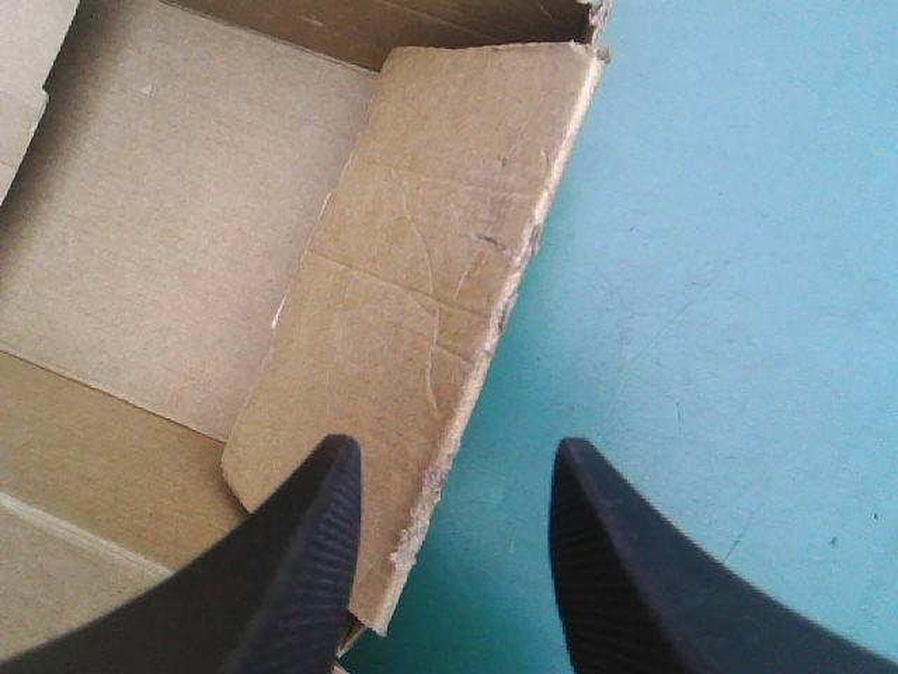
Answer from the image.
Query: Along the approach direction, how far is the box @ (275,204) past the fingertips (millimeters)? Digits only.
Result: 196
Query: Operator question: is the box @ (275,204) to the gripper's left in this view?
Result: yes
